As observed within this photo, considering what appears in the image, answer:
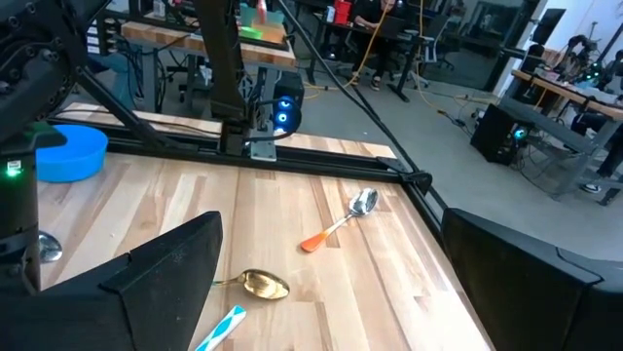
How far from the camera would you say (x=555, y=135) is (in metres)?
3.012

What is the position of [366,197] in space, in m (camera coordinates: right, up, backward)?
(0.102, -0.041, -0.575)

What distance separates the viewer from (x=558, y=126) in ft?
9.885

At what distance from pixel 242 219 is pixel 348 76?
4.699 metres

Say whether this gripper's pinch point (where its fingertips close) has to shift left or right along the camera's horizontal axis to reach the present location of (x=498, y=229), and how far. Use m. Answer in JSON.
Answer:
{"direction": "right", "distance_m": 0.041}

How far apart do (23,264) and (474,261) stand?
245mm

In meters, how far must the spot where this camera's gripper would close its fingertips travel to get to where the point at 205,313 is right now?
0.310

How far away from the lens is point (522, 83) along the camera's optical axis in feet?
11.457

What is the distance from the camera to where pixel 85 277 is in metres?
0.063

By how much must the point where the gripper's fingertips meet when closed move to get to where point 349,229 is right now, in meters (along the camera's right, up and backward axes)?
(0.056, -0.074, -0.426)

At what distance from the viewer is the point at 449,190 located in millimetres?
2611

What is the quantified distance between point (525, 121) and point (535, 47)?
3.177 feet

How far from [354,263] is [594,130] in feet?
11.305

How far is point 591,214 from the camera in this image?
2.816m

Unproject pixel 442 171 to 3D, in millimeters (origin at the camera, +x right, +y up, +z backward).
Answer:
(1216, 32, -2916)

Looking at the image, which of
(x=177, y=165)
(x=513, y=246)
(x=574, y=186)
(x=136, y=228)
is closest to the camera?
(x=513, y=246)

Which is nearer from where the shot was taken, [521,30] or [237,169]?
[237,169]

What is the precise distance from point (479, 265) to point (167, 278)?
0.268 ft

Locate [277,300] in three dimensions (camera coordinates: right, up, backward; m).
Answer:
(-0.040, -0.155, -0.391)

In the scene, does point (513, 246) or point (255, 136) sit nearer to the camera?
point (513, 246)

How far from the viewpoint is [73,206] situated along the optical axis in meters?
0.446

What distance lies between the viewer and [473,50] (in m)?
5.144

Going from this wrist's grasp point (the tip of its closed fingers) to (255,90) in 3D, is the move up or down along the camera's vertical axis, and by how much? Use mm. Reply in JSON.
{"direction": "up", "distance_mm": 173}

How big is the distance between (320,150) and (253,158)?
18.9cm

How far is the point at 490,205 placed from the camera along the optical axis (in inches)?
100.41

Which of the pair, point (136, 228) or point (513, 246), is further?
point (136, 228)

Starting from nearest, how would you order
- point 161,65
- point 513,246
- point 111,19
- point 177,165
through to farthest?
point 513,246 < point 177,165 < point 111,19 < point 161,65
